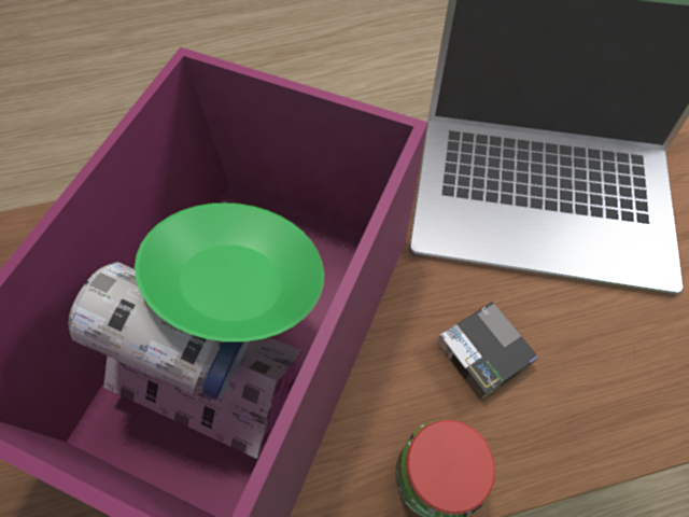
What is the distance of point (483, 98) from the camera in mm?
699

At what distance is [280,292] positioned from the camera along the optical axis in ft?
1.492

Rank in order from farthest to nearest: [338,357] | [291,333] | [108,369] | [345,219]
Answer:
[345,219] → [291,333] → [108,369] → [338,357]

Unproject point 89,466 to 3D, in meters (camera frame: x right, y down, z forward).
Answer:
(-0.211, 0.173, 0.432)

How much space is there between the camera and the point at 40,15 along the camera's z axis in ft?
6.718

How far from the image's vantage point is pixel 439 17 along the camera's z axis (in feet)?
6.592

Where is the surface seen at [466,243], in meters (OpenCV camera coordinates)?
(0.152, -0.018, 0.648)

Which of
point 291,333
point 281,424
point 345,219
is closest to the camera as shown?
point 281,424

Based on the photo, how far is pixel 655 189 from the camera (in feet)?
2.238

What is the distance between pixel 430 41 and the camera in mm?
1949

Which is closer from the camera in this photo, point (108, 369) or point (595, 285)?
point (108, 369)

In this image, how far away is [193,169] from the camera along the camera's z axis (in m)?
0.604

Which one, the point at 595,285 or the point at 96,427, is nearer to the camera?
the point at 96,427

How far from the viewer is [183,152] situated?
0.573m

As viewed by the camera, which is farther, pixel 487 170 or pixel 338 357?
pixel 487 170

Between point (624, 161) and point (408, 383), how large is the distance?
0.428m

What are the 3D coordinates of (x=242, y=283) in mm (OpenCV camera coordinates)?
(-88, 22, 452)

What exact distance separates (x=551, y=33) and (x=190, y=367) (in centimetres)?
55.1

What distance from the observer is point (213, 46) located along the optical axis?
1952mm

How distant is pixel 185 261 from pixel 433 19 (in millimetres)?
1866

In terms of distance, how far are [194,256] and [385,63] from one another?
1.631 metres

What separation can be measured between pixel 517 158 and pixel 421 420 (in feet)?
1.230

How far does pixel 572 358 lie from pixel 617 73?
35.3 centimetres
